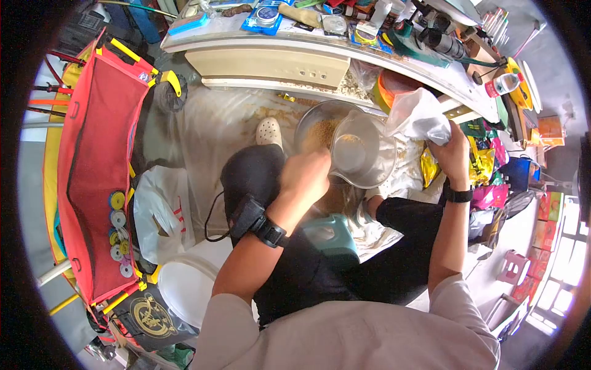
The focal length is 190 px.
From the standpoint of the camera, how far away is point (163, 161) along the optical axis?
75.1 centimetres

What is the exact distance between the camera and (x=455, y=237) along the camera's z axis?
0.27 m

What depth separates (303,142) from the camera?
773 mm

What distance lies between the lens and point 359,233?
838mm

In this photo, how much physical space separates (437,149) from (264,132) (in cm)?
63.1

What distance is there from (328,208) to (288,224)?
1.747ft

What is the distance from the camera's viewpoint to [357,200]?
0.83m

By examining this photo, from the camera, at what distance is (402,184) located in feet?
2.73

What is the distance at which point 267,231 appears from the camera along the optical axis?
0.28 m

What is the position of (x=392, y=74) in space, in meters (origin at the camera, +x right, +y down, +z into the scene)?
(0.328, -0.406, 0.578)

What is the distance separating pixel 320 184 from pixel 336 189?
50.2 cm

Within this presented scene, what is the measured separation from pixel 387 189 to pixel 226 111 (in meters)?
0.82

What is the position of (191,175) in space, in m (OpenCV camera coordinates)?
(-0.538, -0.026, 0.770)

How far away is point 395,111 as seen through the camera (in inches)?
12.28

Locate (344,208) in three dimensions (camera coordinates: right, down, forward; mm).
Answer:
(171, 122, 824)

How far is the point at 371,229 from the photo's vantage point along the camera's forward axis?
82.6 centimetres
